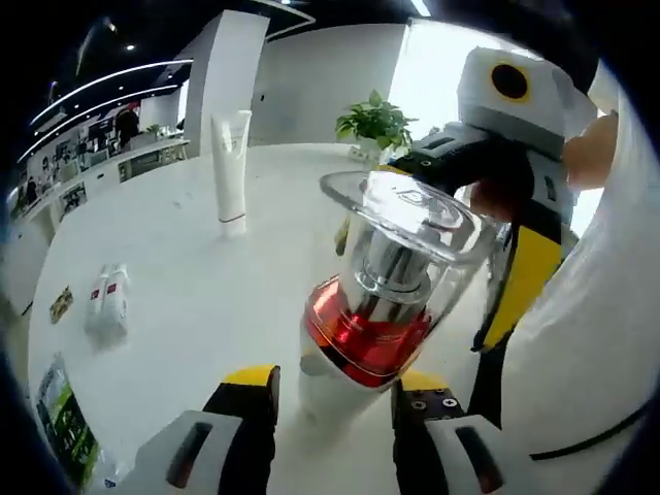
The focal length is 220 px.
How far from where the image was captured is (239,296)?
0.221m

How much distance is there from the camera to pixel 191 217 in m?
0.333

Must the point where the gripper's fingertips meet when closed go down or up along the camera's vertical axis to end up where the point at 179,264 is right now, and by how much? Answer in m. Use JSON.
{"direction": "up", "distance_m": 0.058}

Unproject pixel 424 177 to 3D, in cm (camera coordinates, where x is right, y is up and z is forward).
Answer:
(4.5, 4.8, 9.9)

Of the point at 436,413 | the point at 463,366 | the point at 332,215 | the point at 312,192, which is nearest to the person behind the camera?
the point at 436,413

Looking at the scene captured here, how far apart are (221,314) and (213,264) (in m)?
0.085

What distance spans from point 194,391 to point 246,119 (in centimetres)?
30.8

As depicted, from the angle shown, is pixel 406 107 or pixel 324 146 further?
pixel 406 107

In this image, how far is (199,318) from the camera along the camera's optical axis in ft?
0.615

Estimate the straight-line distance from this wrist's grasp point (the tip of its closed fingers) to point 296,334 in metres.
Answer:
0.084

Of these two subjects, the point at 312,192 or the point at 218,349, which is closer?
the point at 218,349

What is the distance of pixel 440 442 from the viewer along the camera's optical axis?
46 mm

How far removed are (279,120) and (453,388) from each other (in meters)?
3.390

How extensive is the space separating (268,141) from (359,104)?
245.1 centimetres

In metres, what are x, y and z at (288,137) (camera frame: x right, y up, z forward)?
(-0.694, 1.868, 2.617)

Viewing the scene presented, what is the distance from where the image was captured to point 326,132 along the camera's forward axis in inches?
92.41

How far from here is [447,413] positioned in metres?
0.061

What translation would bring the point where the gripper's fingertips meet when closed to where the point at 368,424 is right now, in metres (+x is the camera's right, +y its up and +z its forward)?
(0.027, -0.072, 0.017)

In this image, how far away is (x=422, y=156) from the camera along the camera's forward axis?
0.333 feet

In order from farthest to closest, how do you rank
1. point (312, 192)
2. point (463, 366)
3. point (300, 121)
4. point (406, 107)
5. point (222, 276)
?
point (300, 121) → point (406, 107) → point (312, 192) → point (222, 276) → point (463, 366)

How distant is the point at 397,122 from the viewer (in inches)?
32.91

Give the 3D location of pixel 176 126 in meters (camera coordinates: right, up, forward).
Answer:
(-3.936, 3.527, 3.351)

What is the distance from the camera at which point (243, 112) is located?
206 millimetres

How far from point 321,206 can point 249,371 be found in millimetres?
387

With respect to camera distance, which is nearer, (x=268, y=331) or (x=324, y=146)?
(x=268, y=331)

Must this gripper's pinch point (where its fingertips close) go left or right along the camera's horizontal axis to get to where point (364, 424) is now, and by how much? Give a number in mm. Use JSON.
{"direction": "right", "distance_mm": 24}

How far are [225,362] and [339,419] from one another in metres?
0.107
